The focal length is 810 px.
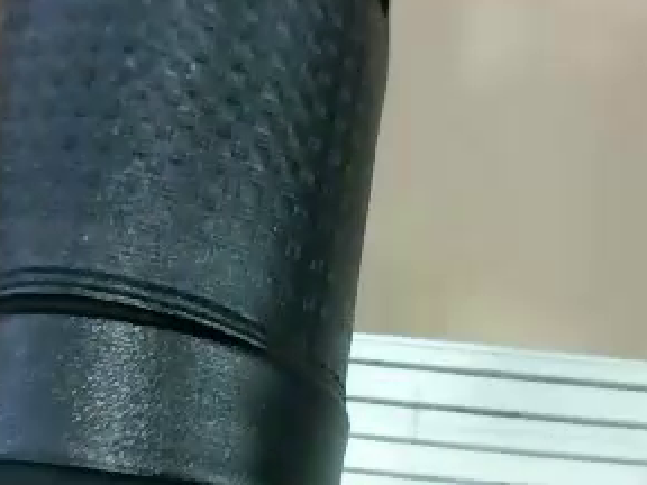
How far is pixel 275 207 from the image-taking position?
0.113 meters

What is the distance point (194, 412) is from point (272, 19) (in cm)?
5.8

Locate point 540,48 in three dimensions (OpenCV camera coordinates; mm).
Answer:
(99, -90, 360)

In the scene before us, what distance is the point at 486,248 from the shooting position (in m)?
0.391

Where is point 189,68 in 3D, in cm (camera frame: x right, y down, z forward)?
(-1.9, -2.5, 11.2)

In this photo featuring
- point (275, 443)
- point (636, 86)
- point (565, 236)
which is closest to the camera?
point (275, 443)

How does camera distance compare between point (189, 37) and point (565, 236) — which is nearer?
point (189, 37)

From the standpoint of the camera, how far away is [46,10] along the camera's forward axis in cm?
11.7

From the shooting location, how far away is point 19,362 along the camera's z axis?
0.322 ft

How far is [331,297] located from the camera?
4.69 inches

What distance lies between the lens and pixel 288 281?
111 mm

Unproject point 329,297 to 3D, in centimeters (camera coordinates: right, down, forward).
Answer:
(0.1, 0.8, 11.8)

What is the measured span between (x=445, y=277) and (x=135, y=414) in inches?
12.32

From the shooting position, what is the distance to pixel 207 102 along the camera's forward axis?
11.2 cm

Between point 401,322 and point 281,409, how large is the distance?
306 millimetres

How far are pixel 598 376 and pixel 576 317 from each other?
174 millimetres

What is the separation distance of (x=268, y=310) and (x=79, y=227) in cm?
2.7

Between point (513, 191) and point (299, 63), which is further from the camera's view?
point (513, 191)

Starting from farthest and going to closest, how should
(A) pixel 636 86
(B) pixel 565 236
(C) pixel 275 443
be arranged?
1. (B) pixel 565 236
2. (A) pixel 636 86
3. (C) pixel 275 443

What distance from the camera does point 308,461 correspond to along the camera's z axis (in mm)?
107

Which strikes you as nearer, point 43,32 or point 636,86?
point 43,32

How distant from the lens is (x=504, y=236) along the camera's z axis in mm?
388

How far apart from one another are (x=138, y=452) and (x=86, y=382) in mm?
11
